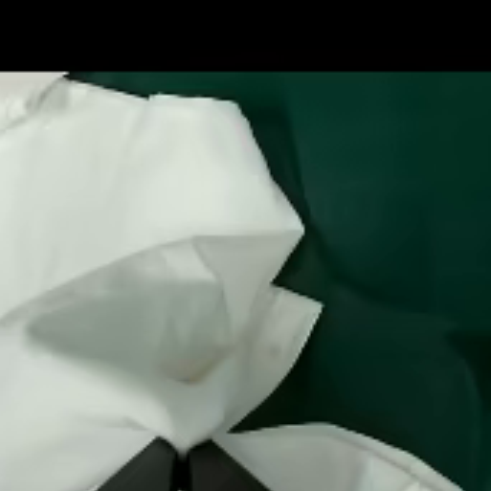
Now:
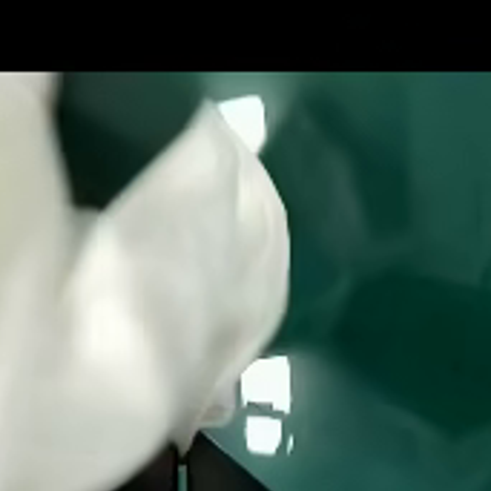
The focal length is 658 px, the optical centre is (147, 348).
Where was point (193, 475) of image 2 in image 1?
on the gripper
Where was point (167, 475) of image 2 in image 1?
on the gripper
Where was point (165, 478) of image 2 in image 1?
on the gripper
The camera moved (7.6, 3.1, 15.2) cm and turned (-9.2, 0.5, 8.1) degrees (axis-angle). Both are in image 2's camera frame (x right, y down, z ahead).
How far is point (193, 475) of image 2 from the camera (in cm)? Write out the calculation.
In image 1: it moves with the camera, so can't triangulate
Depth: about 13.7 cm
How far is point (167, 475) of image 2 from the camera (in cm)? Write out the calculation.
In image 1: it moves with the camera, so can't triangulate
Depth: about 13.4 cm
